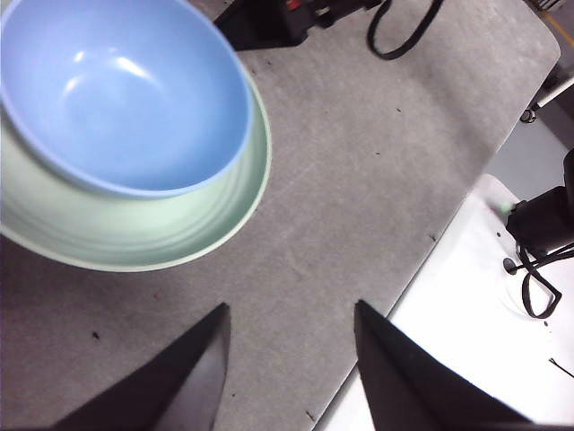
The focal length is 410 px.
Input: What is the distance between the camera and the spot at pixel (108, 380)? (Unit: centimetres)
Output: Roughly 25.4cm.
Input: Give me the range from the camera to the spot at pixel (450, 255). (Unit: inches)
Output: Roughly 16.7in.
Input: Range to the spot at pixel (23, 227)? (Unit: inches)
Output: Maybe 8.7in.
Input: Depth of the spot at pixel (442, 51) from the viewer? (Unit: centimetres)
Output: Approximately 58.1cm.
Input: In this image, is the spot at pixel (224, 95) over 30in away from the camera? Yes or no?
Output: No
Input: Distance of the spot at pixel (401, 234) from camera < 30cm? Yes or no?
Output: No
